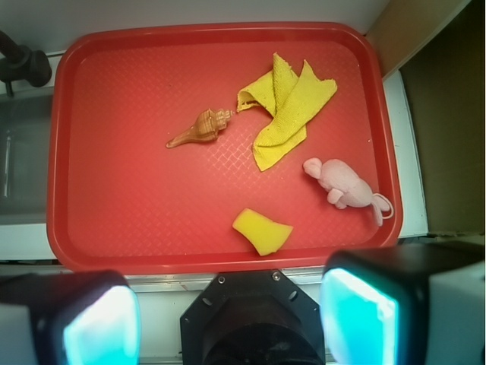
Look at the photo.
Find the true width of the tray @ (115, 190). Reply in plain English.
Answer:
It measures about 41.4 cm.
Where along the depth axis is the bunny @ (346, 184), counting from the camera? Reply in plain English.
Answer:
I'd say 26.4 cm.
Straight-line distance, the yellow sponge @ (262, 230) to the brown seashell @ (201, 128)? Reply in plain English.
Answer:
It's about 13.1 cm.
